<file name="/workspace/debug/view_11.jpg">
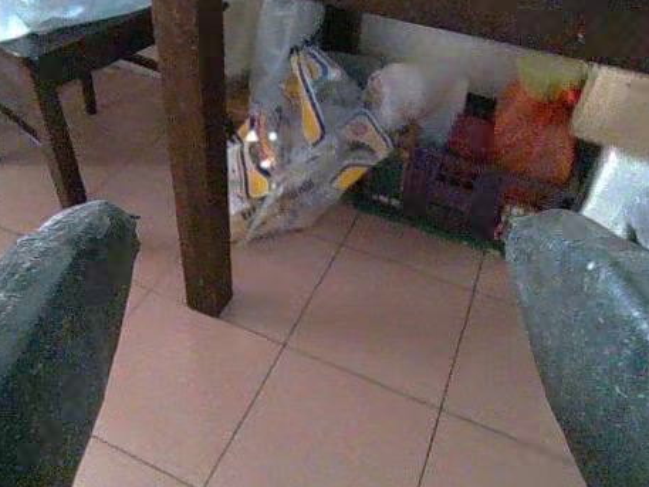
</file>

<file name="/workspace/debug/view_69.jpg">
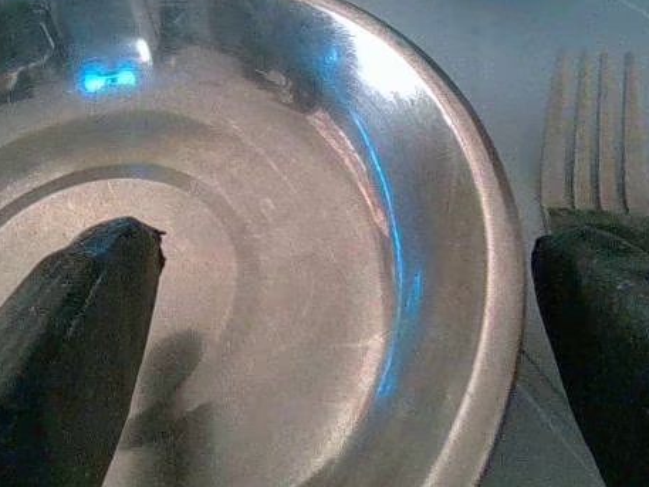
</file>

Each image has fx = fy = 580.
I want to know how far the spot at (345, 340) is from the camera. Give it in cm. 11.1
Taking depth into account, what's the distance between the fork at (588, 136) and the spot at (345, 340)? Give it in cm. 7.9
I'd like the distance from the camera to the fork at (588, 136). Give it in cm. 14.0
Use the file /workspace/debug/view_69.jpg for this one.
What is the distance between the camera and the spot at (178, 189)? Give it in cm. 14.0
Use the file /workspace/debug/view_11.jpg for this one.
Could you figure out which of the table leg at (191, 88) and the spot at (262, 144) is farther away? spot at (262, 144)
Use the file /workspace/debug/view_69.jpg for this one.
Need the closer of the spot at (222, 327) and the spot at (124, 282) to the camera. spot at (124, 282)
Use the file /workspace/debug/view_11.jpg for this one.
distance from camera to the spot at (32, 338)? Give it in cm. 6.4
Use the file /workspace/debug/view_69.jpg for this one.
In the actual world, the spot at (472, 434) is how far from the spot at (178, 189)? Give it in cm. 9.6
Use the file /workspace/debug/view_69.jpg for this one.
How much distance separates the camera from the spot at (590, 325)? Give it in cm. 8.1
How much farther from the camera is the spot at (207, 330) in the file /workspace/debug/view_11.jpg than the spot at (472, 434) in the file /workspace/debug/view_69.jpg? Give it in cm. 91.9
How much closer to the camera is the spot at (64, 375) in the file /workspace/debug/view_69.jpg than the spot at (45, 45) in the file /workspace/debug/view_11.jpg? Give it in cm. 77.4
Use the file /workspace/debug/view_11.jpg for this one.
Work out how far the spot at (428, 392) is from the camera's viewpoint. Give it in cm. 94.6
